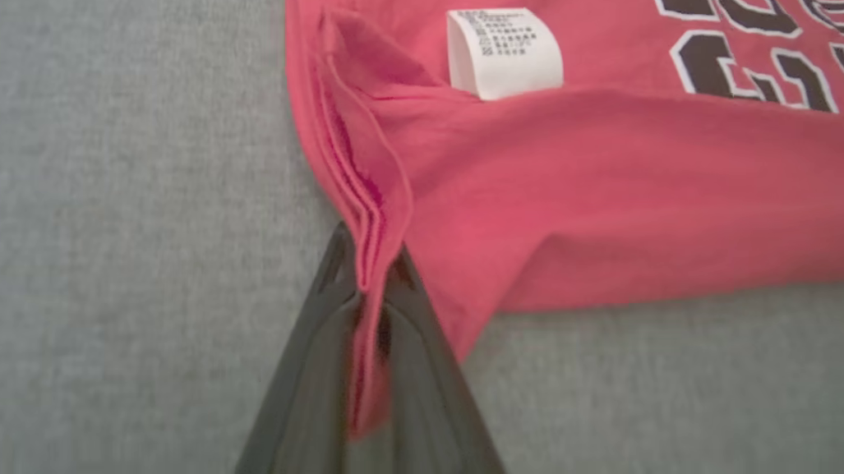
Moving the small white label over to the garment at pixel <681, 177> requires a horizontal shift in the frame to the right.
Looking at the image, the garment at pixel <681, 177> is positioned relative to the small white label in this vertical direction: down.
